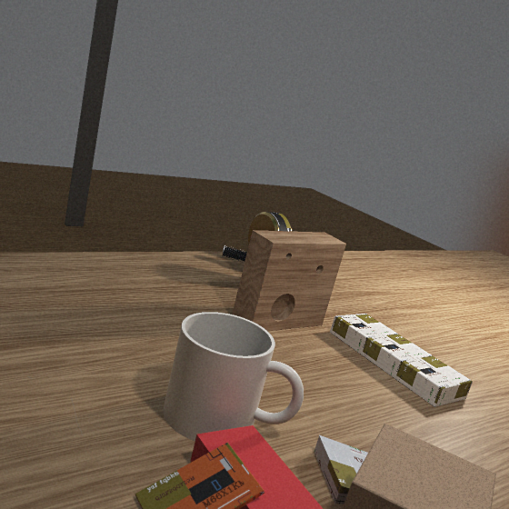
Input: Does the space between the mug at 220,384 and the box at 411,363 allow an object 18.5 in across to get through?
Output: No
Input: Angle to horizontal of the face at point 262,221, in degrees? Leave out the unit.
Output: 90
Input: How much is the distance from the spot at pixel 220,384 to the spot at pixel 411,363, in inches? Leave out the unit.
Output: 11.9
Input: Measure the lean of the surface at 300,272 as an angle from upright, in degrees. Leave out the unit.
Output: 0
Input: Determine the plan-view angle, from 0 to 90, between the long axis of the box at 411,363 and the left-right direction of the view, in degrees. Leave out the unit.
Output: 54
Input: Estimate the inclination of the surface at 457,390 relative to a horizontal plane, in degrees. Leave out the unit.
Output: 89
